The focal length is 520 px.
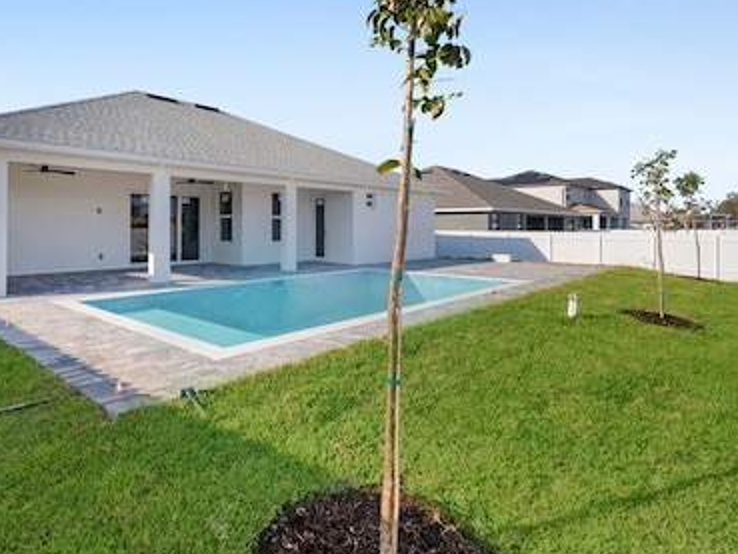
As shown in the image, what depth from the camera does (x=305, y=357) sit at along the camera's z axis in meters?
6.34

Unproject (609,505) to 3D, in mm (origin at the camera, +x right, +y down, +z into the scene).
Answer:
(1578, 1545, 4030)

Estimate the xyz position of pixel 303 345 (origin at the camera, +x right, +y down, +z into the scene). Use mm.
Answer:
(-947, 897, 6947)

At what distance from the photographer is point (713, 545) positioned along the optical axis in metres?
3.72

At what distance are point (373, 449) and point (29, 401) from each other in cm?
336

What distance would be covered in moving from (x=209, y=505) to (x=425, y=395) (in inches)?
104

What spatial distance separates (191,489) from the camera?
360cm

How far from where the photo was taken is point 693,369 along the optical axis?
23.8 ft

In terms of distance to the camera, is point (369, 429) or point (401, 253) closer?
point (401, 253)

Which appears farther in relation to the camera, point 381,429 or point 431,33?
point 381,429

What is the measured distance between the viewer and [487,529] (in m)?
3.66

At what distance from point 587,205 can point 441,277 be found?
43.8 m

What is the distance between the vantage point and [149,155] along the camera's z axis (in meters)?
12.1

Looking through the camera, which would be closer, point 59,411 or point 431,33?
point 431,33

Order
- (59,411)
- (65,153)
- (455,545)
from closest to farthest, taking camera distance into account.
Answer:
(455,545)
(59,411)
(65,153)

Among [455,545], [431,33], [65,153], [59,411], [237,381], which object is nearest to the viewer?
[431,33]

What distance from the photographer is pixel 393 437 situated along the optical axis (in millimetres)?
3060

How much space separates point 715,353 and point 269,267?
41.8 ft

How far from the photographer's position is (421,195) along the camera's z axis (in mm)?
22305

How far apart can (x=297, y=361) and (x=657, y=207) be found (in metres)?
10.6

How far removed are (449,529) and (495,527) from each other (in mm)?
335

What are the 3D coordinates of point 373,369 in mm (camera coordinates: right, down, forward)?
(-21, 1029, 6066)

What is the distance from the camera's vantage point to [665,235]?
23.1 metres
